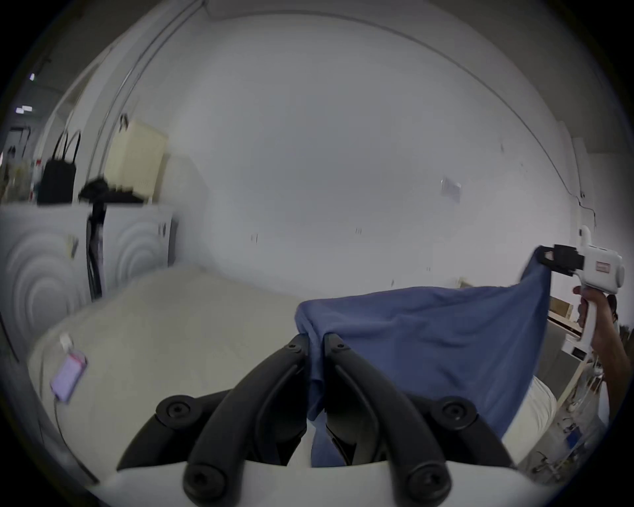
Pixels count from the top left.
In this image, the depth of pixel (317, 109) is roughly 104.3 centimeters.
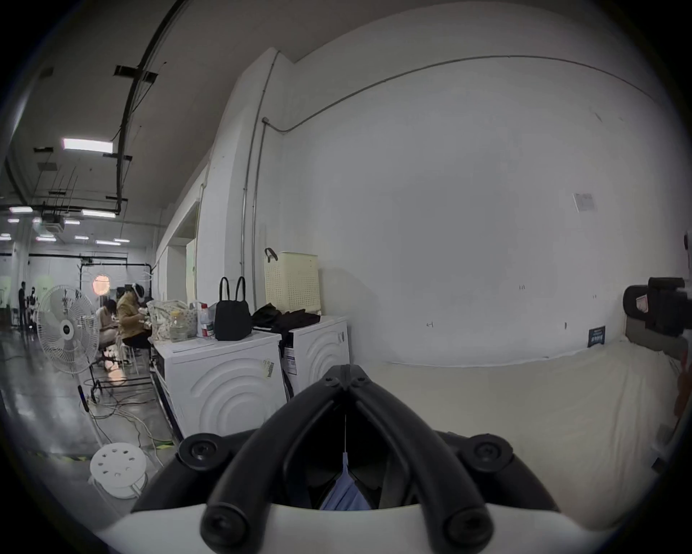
In this image, the depth of pixel (356, 348) is roughly 161.0 centimeters.
